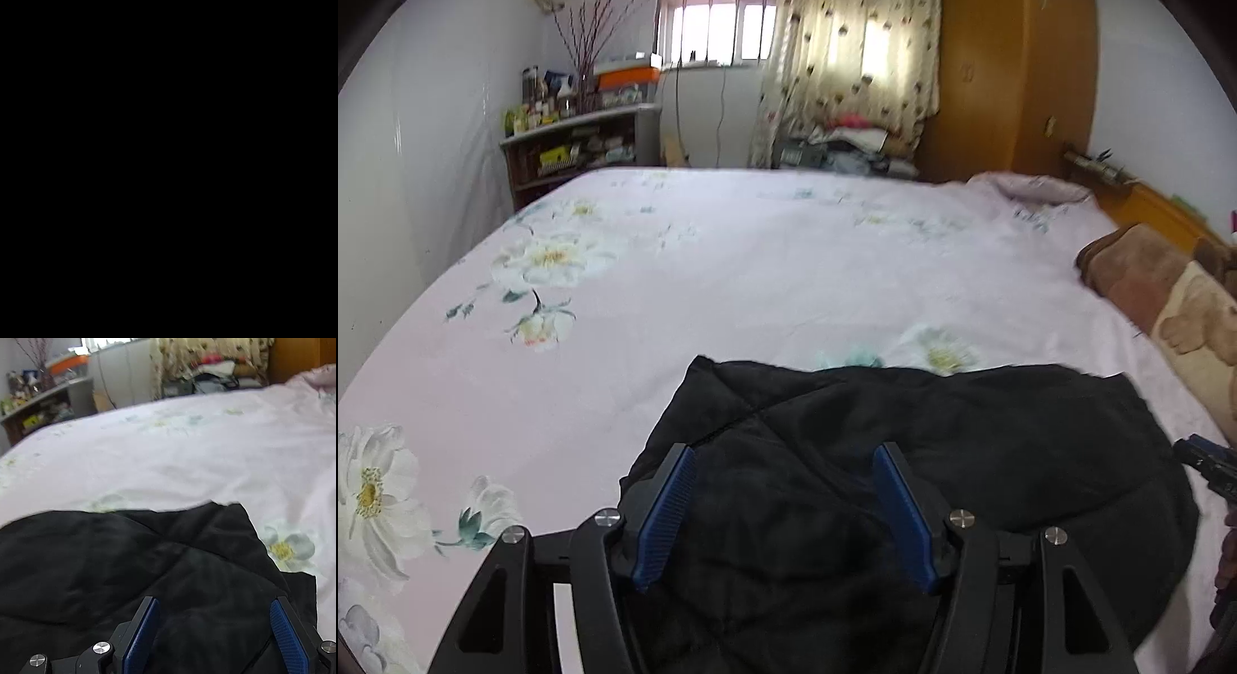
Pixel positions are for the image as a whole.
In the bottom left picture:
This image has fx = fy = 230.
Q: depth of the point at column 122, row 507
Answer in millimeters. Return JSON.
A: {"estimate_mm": 373}
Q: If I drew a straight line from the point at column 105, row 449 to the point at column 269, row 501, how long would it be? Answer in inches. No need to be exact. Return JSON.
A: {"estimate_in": 18}
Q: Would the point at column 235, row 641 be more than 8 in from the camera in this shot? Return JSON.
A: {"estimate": false}
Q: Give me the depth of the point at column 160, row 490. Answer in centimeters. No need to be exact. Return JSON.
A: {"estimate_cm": 38}
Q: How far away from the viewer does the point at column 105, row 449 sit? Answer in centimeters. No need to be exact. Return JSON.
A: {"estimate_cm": 60}
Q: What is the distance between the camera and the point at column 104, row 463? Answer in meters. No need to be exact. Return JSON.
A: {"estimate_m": 0.53}
